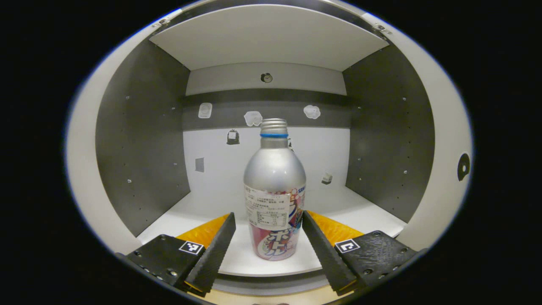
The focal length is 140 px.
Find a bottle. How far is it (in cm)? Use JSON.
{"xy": [275, 178], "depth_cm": 10.7}
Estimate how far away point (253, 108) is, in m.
0.32
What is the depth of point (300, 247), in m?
0.15
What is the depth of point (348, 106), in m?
0.34
